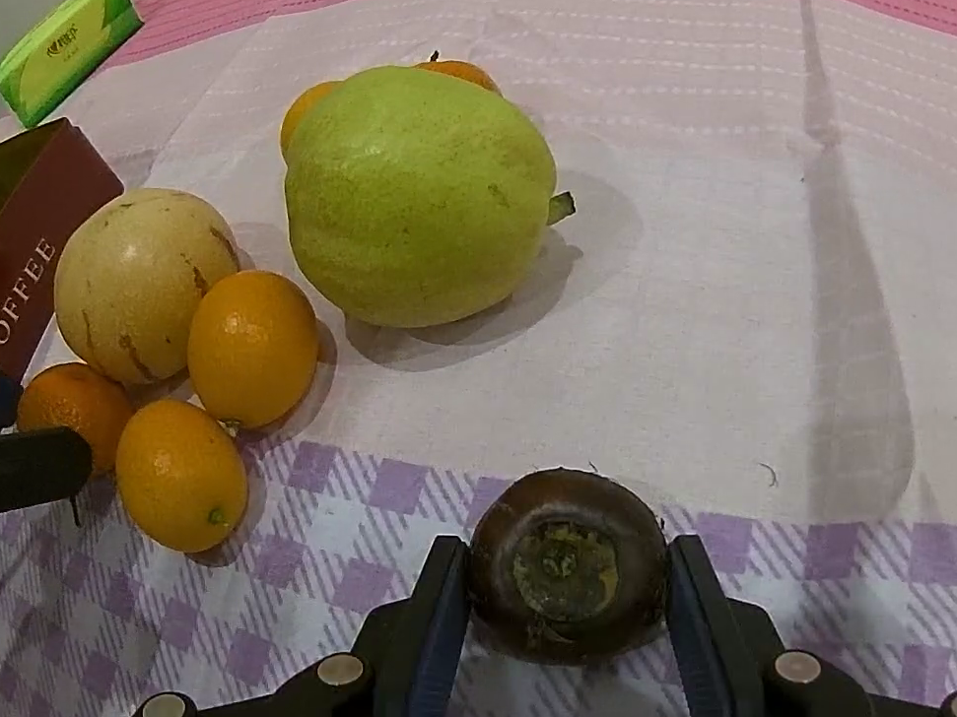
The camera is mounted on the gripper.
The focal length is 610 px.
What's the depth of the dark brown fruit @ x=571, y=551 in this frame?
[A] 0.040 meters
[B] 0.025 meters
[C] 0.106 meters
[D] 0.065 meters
C
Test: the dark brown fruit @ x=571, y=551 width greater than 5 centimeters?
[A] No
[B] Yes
A
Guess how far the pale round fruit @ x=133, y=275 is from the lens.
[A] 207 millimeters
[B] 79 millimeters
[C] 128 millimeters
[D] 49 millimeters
C
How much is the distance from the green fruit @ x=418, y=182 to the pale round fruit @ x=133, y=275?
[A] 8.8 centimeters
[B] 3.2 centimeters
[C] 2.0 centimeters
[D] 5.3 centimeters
A
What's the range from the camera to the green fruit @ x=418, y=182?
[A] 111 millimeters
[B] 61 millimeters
A
